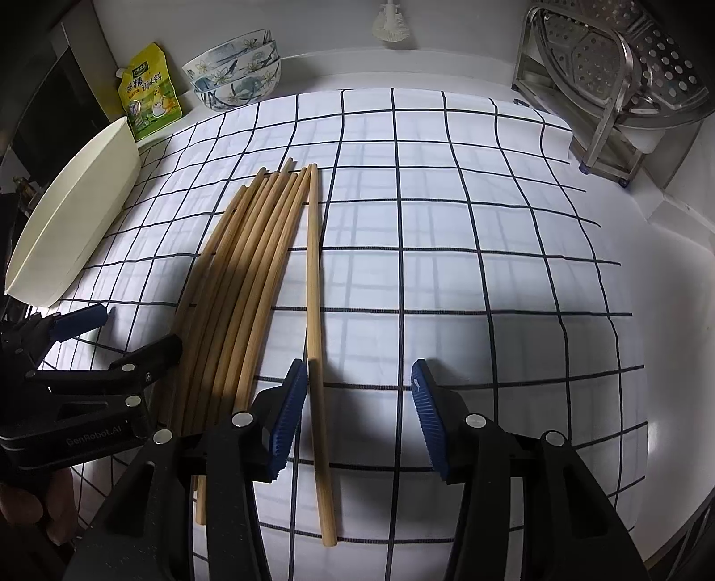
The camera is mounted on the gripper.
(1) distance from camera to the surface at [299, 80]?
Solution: 301 mm
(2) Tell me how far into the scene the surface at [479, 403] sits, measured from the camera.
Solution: 117 mm
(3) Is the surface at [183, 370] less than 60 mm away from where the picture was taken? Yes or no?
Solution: no
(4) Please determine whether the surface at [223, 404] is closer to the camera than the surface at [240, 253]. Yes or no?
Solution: yes
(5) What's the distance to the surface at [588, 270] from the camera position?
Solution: 136 mm
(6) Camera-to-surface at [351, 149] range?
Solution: 201 mm
